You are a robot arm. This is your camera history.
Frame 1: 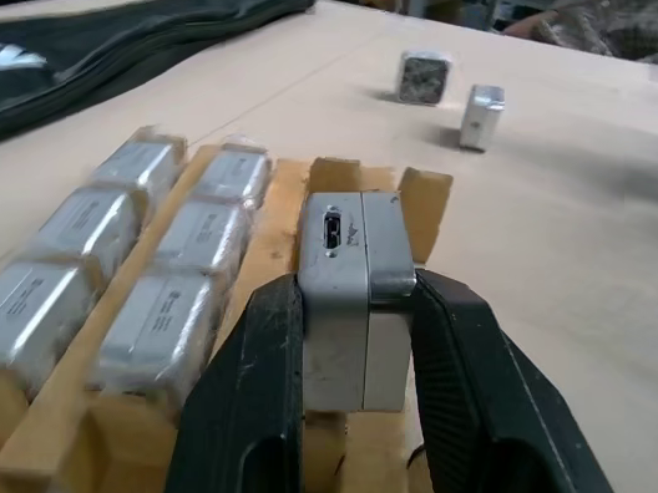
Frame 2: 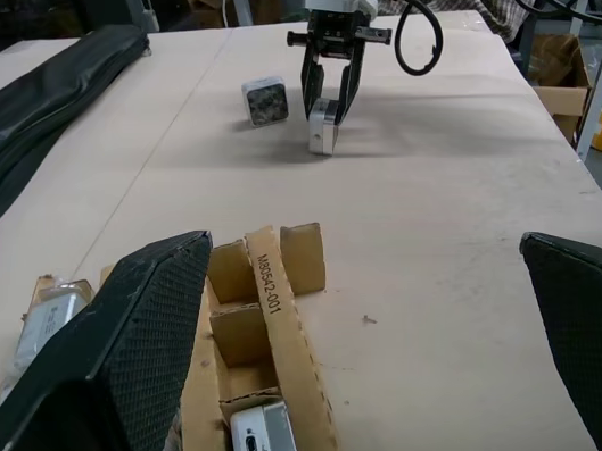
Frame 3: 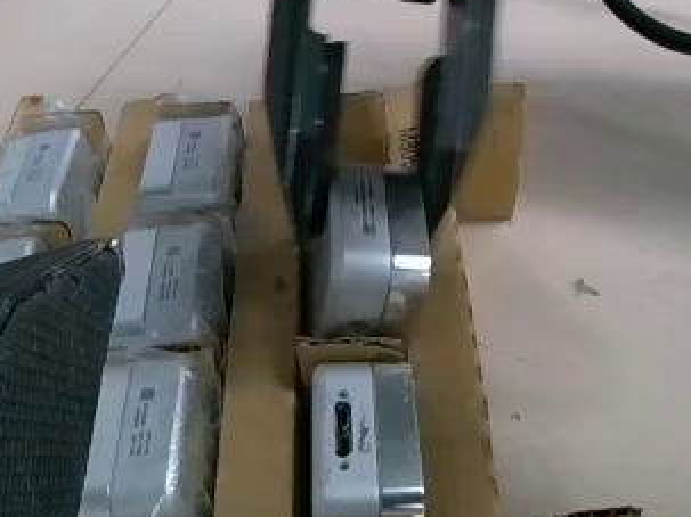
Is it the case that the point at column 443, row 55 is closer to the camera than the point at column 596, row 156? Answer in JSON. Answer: {"answer": true}
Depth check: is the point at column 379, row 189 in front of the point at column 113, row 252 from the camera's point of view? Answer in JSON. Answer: {"answer": false}
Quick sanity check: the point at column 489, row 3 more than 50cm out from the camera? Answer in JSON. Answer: {"answer": false}
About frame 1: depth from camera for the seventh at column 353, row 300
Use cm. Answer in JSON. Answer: {"answer_cm": 9.1}
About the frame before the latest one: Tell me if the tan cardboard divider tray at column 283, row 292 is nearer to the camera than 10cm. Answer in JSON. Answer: {"answer": false}
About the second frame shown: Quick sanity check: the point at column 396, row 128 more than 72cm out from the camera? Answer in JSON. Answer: {"answer": false}
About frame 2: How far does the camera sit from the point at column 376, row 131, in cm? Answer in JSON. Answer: {"answer_cm": 41.8}
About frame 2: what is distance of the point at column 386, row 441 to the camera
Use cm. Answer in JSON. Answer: {"answer_cm": 20.5}
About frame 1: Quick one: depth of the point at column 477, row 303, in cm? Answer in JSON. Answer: {"answer_cm": 8.0}
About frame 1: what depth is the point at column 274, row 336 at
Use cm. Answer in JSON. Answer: {"answer_cm": 7.2}
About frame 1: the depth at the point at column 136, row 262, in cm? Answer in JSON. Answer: {"answer_cm": 17.0}
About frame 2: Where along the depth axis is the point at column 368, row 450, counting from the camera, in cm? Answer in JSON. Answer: {"answer_cm": 20.3}
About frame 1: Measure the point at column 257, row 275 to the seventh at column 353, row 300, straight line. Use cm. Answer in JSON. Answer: {"answer_cm": 9.0}
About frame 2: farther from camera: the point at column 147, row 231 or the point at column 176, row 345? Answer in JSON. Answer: {"answer": "point at column 147, row 231"}
